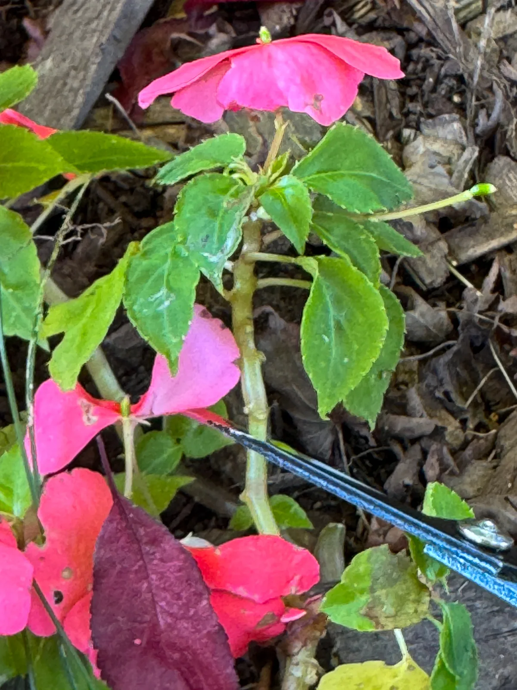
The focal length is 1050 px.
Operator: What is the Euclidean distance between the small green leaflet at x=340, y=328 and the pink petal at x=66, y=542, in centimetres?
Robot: approximately 5.7 cm
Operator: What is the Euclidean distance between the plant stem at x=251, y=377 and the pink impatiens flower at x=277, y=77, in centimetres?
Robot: approximately 5.4 cm
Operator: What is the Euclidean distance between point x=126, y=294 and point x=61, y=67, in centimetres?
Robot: approximately 8.5 cm
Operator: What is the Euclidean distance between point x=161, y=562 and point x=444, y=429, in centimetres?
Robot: approximately 7.9 cm
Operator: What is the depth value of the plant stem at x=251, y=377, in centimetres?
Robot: approximately 18.7 cm
